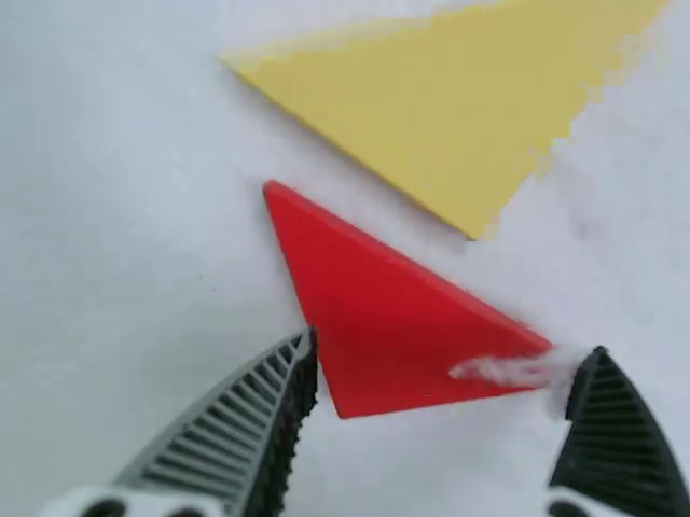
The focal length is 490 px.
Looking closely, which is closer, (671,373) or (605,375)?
(605,375)

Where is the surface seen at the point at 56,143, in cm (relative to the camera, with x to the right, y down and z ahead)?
(-6.7, -2.6, 12.0)

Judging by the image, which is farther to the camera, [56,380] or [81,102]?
[56,380]

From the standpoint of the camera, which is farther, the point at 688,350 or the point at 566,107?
the point at 688,350

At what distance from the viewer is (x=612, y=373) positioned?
10.7 cm

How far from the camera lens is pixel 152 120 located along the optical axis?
0.375 ft

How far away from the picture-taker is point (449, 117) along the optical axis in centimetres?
10.5

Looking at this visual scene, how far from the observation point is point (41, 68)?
113 millimetres

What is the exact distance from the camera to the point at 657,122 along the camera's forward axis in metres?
0.105

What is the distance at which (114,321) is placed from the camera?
138 millimetres

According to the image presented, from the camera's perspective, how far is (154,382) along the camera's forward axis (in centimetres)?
14.4

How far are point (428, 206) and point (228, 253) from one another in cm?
5.2

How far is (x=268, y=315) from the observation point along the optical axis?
132 millimetres

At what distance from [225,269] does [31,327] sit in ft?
0.207

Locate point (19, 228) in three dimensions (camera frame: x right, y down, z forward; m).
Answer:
(-0.083, -0.006, 0.130)

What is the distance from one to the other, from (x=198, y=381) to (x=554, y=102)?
0.116 metres

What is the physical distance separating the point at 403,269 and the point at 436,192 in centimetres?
2.1

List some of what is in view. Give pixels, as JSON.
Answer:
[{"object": "red triangle", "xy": [399, 323]}]
